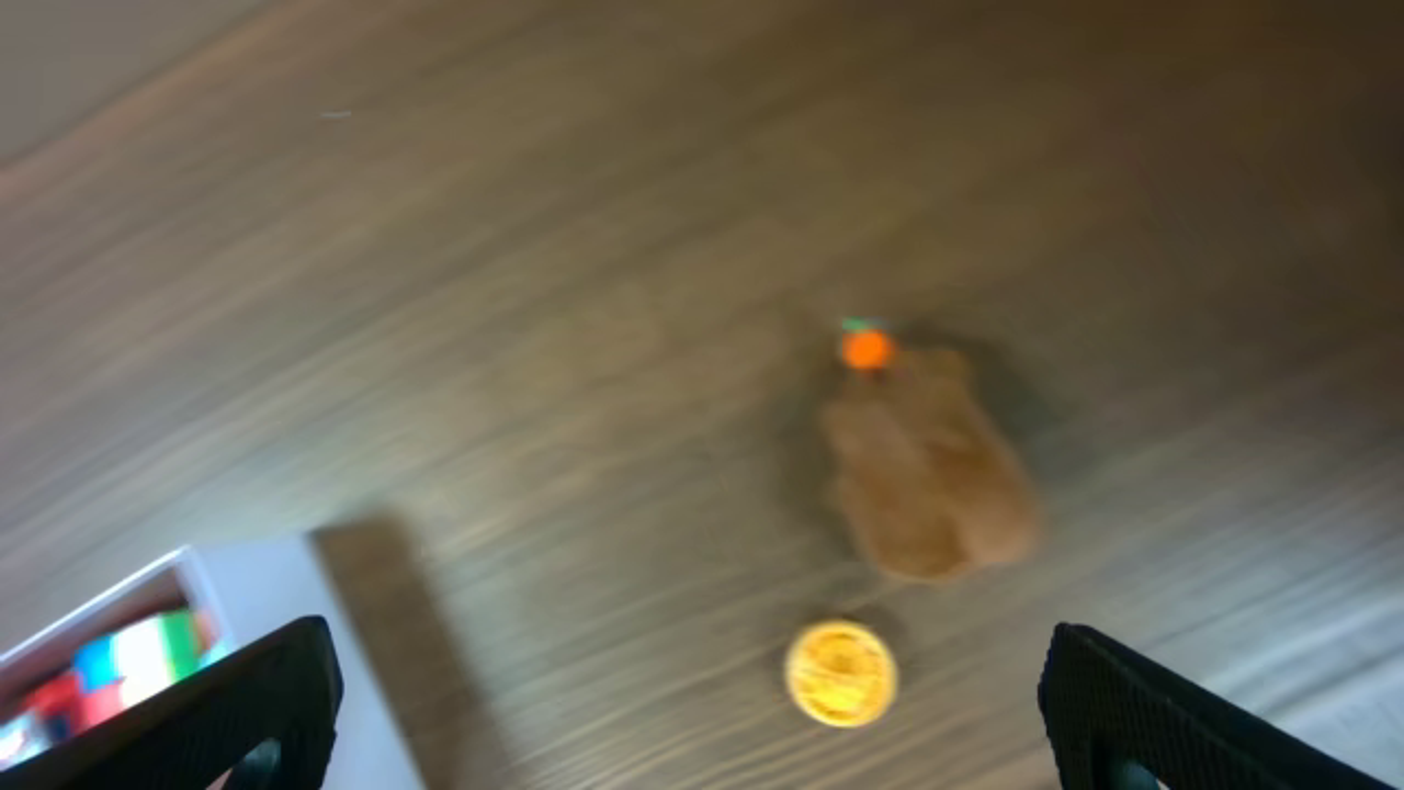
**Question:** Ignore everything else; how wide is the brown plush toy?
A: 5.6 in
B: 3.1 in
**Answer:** B: 3.1 in

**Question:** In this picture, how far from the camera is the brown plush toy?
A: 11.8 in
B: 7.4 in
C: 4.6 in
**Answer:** A: 11.8 in

